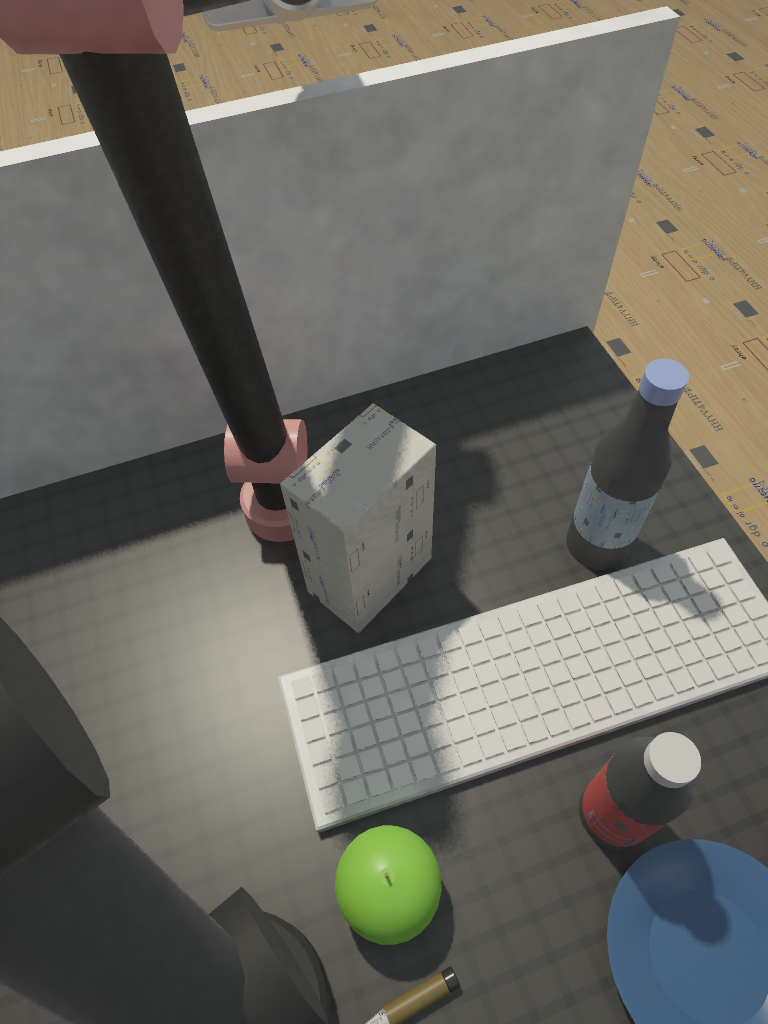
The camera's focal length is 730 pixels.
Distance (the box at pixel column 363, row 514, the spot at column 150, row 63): 30.0 centimetres.
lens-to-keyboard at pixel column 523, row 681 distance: 62.0 centimetres.
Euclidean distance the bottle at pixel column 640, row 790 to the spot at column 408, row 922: 17.7 centimetres.
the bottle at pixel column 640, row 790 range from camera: 45.9 centimetres.
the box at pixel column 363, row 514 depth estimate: 52.7 centimetres.
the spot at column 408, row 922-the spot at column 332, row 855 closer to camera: The spot at column 408, row 922.
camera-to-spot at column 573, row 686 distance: 61.3 centimetres.
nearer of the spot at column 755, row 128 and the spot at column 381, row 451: The spot at column 381, row 451.
